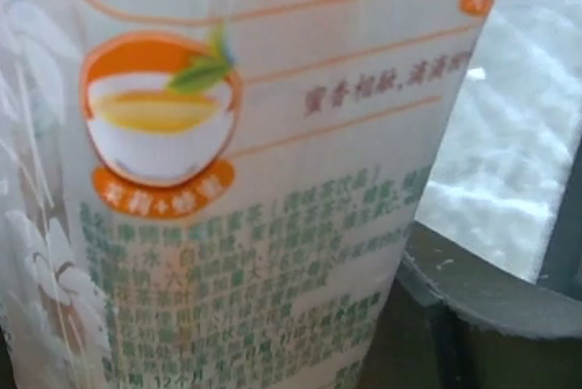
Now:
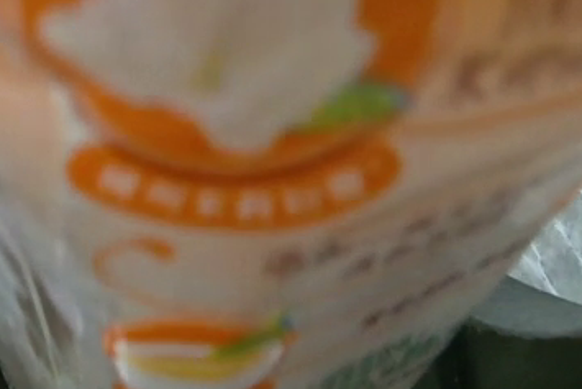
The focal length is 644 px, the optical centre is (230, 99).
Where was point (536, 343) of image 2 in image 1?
on the gripper
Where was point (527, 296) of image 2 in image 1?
on the gripper
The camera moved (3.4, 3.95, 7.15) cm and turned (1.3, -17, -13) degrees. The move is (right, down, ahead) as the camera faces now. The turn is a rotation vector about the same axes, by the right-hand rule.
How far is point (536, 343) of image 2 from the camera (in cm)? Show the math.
Match in image 1: it moves with the camera, so can't triangulate
Depth by eye ≈ 5.0 cm
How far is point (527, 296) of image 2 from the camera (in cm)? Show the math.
Match in image 1: it moves with the camera, so can't triangulate
Depth by eye ≈ 7.3 cm
